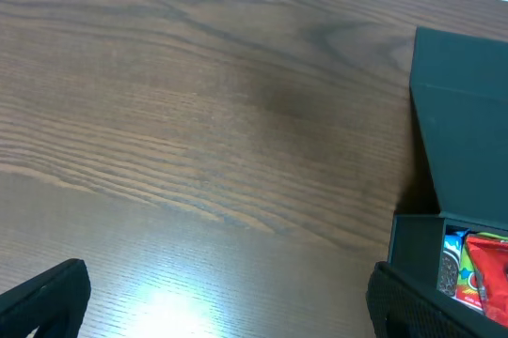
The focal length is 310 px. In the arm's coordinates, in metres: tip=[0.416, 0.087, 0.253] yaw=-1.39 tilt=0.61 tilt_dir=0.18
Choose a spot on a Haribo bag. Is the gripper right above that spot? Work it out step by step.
Haribo bag: pixel (497, 253)
Going straight down, the gripper lands at: (224, 234)
Offset right in the image ≈ 0.271 m
Offset up in the image ≈ -0.016 m
Image right, in the arm's axes = (cos(yaw), sin(yaw)) = (cos(-1.39), sin(-1.39)) = (0.180, -0.984)
Image up, in the arm's axes = (-sin(yaw), cos(yaw)) = (0.984, 0.180)
Move = offset right × image right + offset up × image up = 0.271 × (0.180, -0.984) + (-0.016) × (0.984, 0.180) = (0.033, -0.270) m
Target = tip + move = (0.416, 0.087) + (0.033, -0.270) = (0.449, -0.183) m
Length of the move = √(0.033² + (-0.270)²) = 0.272 m
Lined up (within 0.02 m)? 0.272 ≥ 0.02, so no
